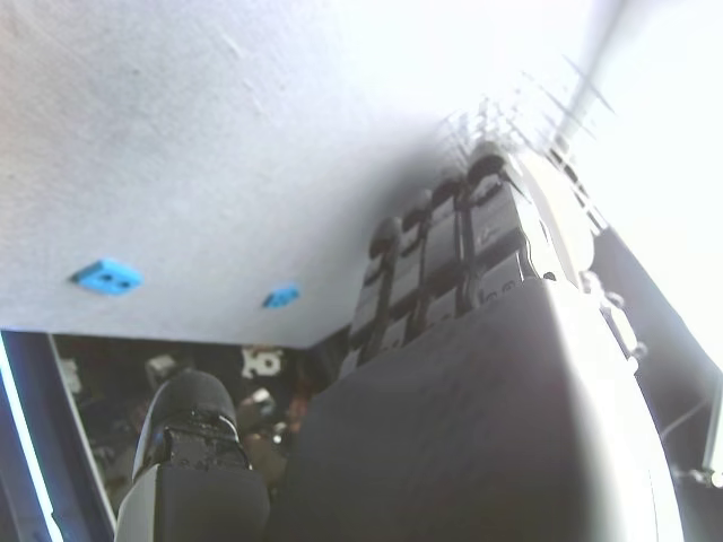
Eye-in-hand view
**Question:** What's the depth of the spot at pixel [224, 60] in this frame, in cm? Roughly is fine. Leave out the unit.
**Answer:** 20

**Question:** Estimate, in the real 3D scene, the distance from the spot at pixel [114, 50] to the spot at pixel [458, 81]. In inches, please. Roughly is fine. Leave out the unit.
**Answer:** 10

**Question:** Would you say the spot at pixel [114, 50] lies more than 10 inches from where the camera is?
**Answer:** no

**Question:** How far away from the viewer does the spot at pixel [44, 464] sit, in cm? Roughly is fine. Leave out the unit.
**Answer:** 44

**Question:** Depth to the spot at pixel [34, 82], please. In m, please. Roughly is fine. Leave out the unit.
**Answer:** 0.16

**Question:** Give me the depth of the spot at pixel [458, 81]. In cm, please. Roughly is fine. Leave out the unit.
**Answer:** 33

